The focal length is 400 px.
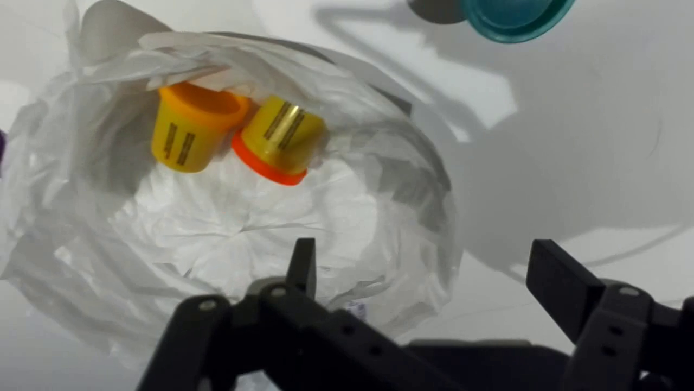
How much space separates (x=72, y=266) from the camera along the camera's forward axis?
27.5cm

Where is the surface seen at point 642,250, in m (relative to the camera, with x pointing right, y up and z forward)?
(0.236, -0.042, 0.320)

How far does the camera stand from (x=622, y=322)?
94mm

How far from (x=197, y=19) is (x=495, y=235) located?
26.1 cm

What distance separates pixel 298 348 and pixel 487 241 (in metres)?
0.257

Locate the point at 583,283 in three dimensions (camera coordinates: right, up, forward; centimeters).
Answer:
(7.4, -2.7, 12.5)

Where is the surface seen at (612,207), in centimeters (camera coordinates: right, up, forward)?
(19.8, -0.7, 29.9)

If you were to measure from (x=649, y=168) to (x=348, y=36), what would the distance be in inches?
8.95

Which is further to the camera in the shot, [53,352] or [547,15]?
[53,352]

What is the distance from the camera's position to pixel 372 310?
11.38 inches

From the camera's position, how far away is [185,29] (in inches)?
9.43

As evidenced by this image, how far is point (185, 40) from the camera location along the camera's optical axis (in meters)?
0.195

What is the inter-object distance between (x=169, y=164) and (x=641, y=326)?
245 mm

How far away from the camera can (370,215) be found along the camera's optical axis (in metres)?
0.309

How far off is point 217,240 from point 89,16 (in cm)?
17.4

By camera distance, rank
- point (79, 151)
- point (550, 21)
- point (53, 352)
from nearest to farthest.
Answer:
1. point (550, 21)
2. point (79, 151)
3. point (53, 352)

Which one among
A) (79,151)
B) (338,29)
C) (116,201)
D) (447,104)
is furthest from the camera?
(116,201)

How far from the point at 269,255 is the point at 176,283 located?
0.277 feet

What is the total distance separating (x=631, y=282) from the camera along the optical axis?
341 millimetres

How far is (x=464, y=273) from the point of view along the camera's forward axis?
13.54 inches

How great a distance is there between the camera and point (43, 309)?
0.847ft

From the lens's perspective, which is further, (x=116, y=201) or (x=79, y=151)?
(x=116, y=201)
